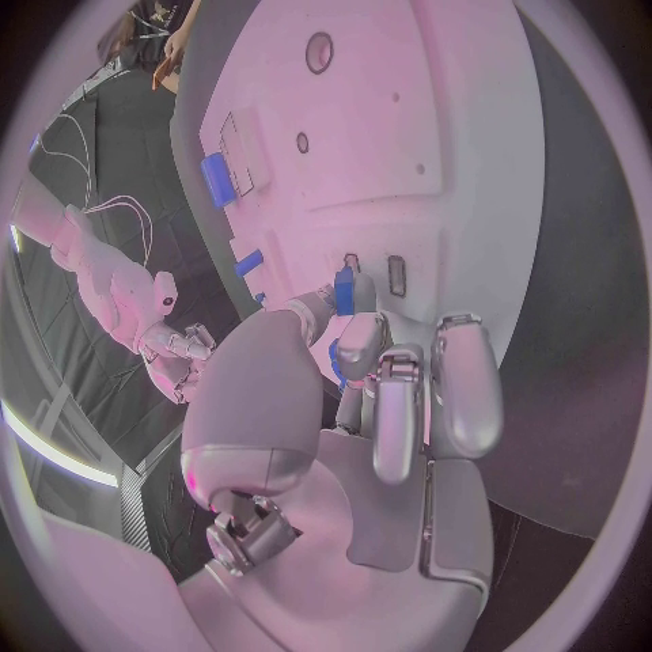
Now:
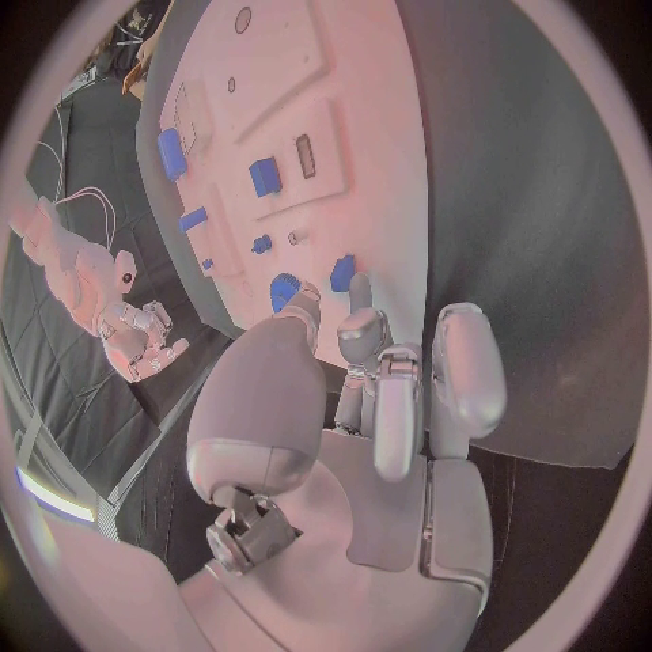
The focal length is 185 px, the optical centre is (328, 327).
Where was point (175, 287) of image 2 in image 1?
[212, 277]
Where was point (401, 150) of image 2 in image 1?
[493, 312]
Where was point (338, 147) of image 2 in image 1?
[435, 286]
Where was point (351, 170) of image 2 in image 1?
[440, 304]
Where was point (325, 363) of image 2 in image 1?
hidden
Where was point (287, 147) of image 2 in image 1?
[375, 254]
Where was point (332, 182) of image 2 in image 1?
[420, 311]
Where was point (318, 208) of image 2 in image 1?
[397, 315]
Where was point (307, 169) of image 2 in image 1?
[396, 287]
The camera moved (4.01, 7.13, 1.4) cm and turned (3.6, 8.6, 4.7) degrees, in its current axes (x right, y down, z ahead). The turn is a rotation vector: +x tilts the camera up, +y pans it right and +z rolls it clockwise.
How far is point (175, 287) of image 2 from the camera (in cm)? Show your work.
Match in image 1: (212, 277)
Lens distortion: too large to triangulate
Depth ≈ 91.2 cm
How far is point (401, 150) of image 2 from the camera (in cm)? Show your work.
Match in image 1: (493, 312)
Lens distortion: too large to triangulate
Depth ≈ 8.2 cm
